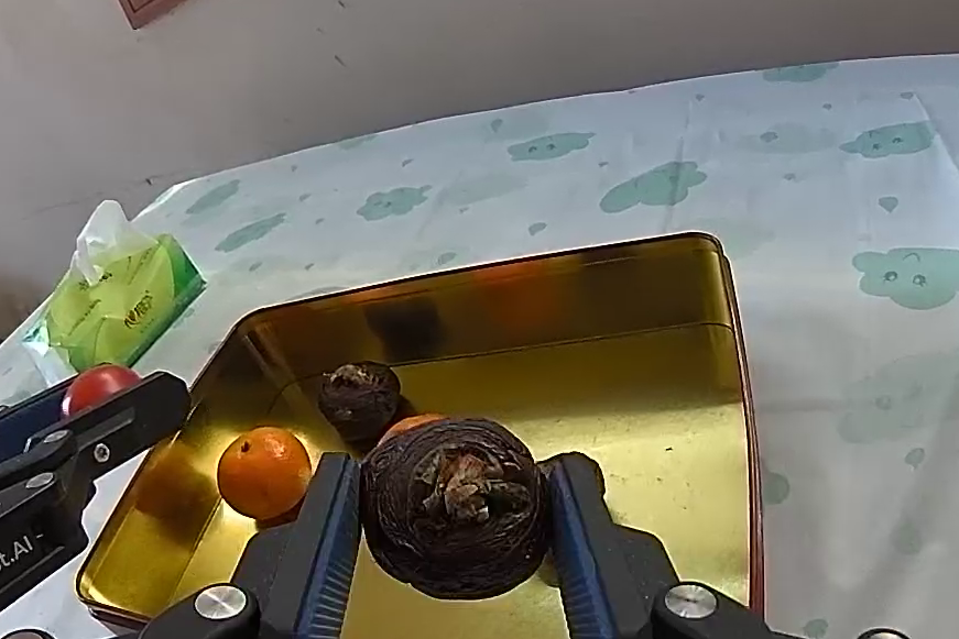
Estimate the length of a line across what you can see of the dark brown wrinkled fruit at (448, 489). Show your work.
True size ≈ 3.3 cm
Endpoints: (432, 422), (475, 599)
Size in pixels = √((475 − 432)² + (599 − 422)²) = 182 px
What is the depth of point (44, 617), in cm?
27.4
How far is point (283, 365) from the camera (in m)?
0.35
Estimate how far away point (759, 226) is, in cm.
32.7
